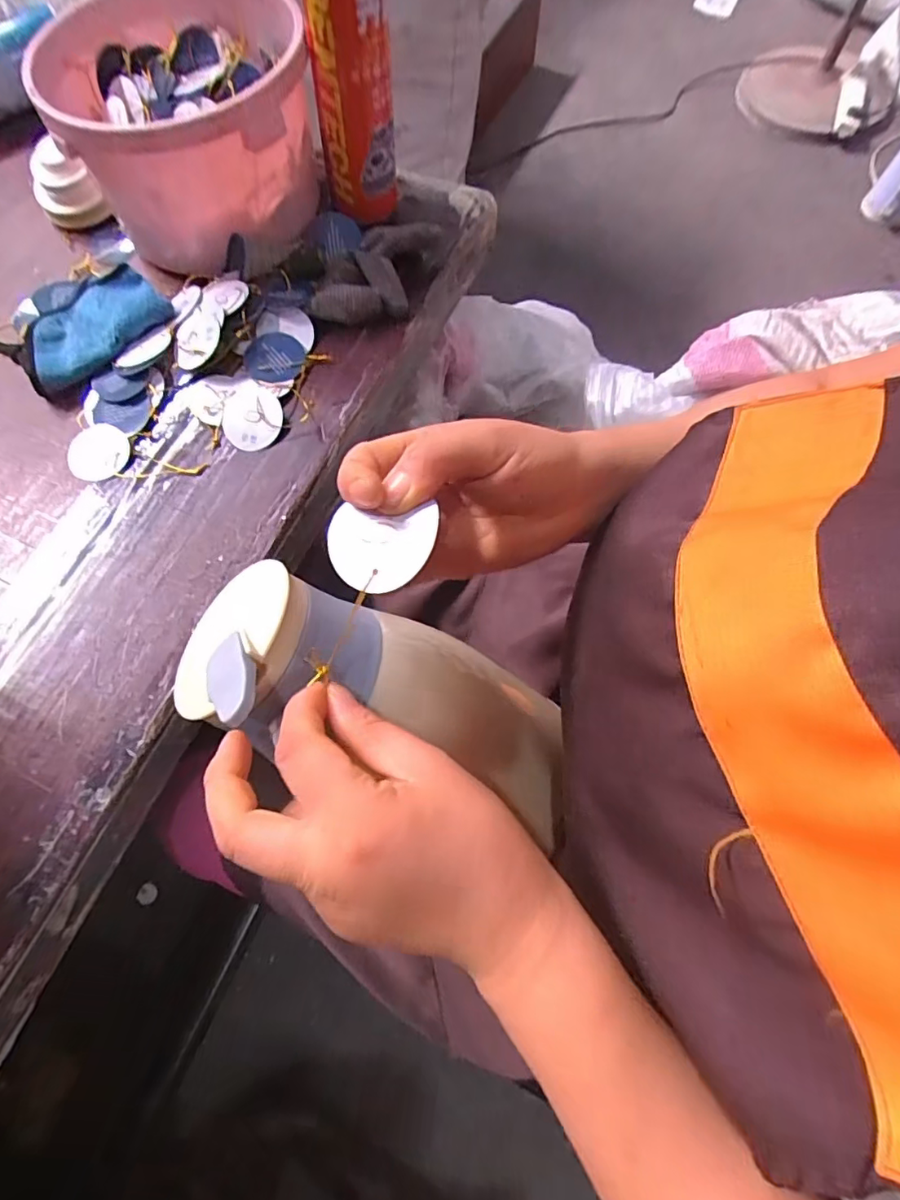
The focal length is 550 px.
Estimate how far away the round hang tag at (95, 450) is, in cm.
45.2
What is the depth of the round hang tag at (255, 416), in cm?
45.7
